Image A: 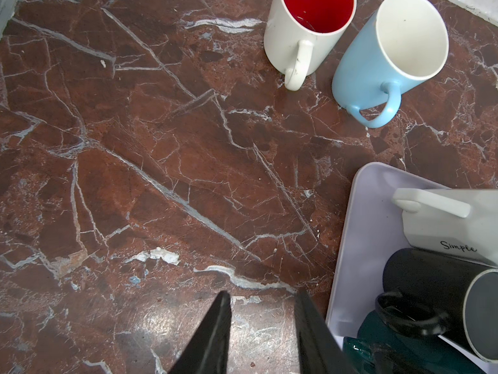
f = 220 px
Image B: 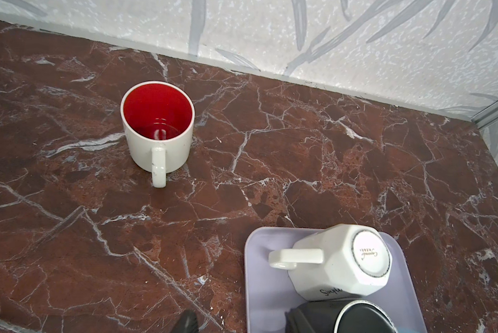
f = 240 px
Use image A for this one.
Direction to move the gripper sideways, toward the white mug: right.
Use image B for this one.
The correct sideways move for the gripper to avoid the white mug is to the right.
